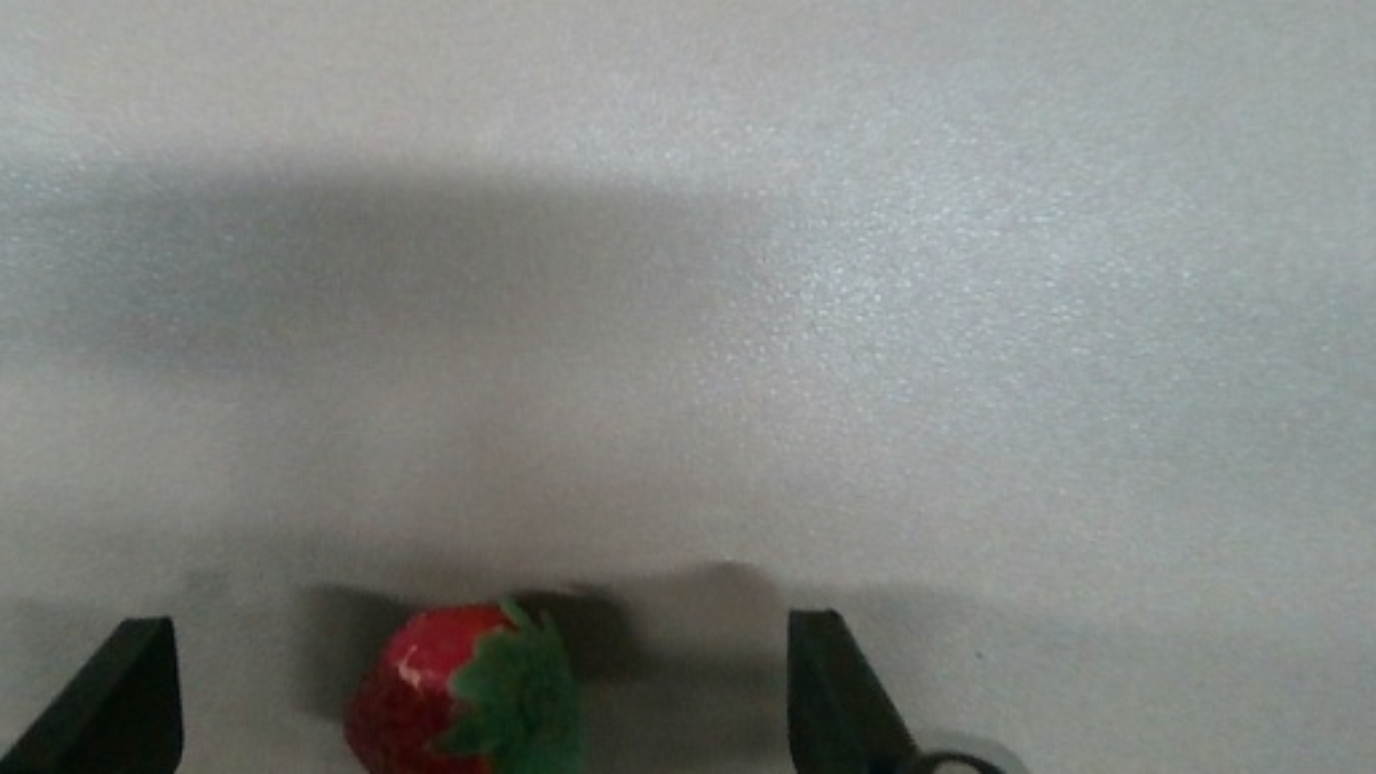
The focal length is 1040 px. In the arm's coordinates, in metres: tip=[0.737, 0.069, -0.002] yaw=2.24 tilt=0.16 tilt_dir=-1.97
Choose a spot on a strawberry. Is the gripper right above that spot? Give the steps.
Strawberry: pixel (472, 721)
Spot straight below the gripper: (484, 633)
Gap right in the picture ~ 0.002 m
Gap up in the picture ~ -0.005 m
Picture right, in the arm's axes = (cos(yaw), sin(yaw)) = (cos(2.24), sin(2.24)) = (-0.620, 0.784)
Picture up, in the arm's axes = (-sin(yaw), cos(yaw)) = (-0.784, -0.620)
Move = gap right * picture right + gap up * picture up = 0.002 * (-0.620, 0.784) + (-0.005) * (-0.784, -0.620) = (0.003, 0.005) m
Target = tip + move = (0.737, 0.069) + (0.003, 0.005) = (0.740, 0.074) m
Distance to move = sqrt(0.003**2 + 0.005**2) = 0.006 m
Lined up (within 0.02 m)? 0.006 < 0.02, so yes
